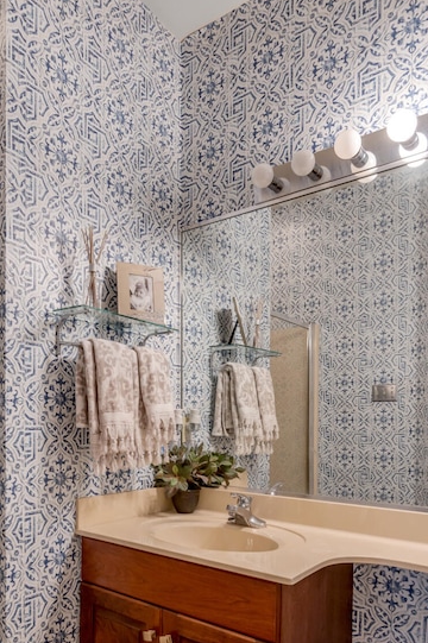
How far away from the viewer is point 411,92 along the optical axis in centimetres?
175

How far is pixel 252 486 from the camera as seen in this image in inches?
73.3

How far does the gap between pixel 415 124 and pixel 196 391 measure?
119 cm

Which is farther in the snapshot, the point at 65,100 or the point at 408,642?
the point at 65,100

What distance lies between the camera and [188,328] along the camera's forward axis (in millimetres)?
2145

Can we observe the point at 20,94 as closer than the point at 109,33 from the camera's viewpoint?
Yes

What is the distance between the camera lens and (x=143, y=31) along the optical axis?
2.19m

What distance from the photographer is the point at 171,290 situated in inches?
84.5

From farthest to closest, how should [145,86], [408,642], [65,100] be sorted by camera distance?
[145,86] → [65,100] → [408,642]

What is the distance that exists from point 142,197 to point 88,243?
0.40m

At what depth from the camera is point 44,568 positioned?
144 cm

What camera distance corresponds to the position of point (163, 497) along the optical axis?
75.9 inches

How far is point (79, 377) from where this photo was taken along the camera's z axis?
1.54 m

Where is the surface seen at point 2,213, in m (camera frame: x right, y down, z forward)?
(-0.64, -0.32, 1.53)

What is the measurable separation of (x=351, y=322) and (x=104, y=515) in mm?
1086

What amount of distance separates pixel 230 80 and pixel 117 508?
1.76 metres

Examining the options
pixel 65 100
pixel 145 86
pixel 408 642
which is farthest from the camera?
pixel 145 86

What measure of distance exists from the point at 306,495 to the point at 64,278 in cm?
112

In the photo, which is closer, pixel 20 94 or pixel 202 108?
pixel 20 94

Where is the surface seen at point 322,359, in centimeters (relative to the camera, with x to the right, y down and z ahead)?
(37, 15, 176)

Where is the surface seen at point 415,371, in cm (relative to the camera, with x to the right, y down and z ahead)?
(62, 17, 158)

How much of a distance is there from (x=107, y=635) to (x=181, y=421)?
86cm

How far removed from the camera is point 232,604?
3.91ft
